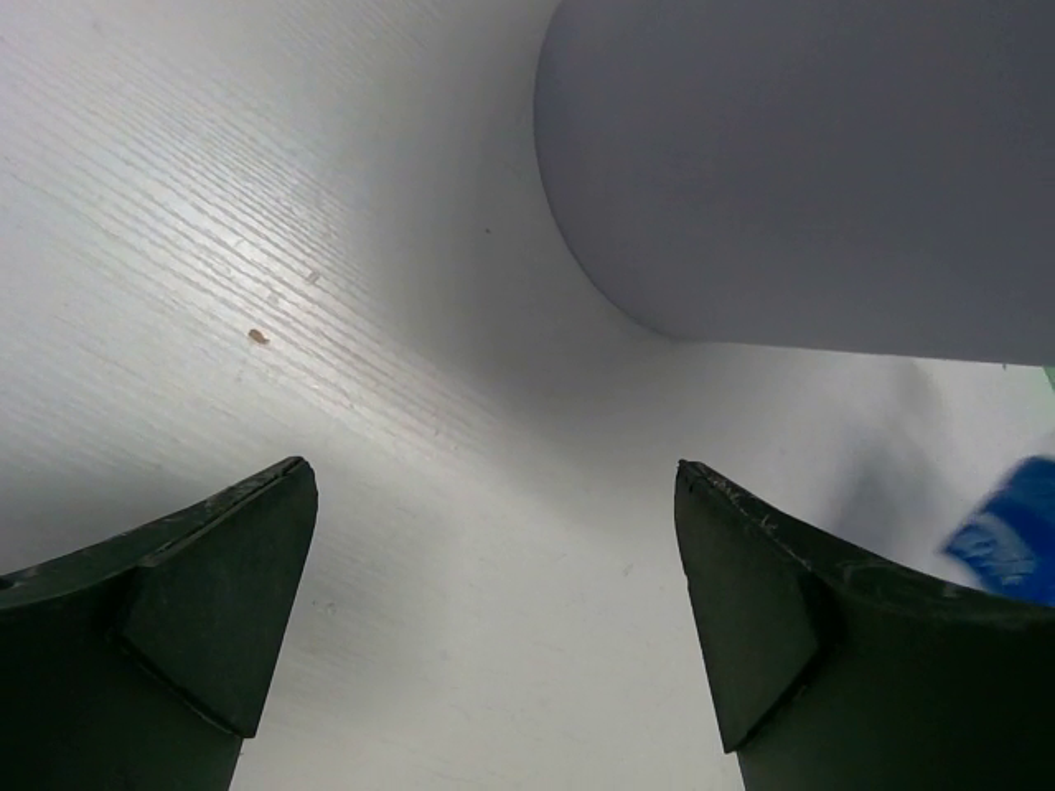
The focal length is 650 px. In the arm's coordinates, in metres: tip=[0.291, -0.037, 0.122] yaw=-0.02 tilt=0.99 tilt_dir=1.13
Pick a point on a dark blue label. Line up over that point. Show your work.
Dark blue label: at (1006, 542)
Going straight down, the gripper lands at: (346, 441)
Error right in the picture ≈ 0.287 m
Error up in the picture ≈ -0.053 m
Picture right, in the arm's axes = (cos(yaw), sin(yaw)) = (cos(-0.02), sin(-0.02)) = (1.000, -0.020)
Picture up, in the arm's axes = (-sin(yaw), cos(yaw)) = (0.020, 1.000)
Move = error right · picture right + error up · picture up = 0.287 · (1.000, -0.020) + (-0.053) · (0.020, 1.000) = (0.286, -0.059) m
Target = tip + move = (0.291, -0.037) + (0.286, -0.059) = (0.577, -0.096) m
Length of the move = √(0.286² + (-0.059)²) = 0.292 m
Lined up before moving (within 0.02 m)? 0.292 ≥ 0.02, so no
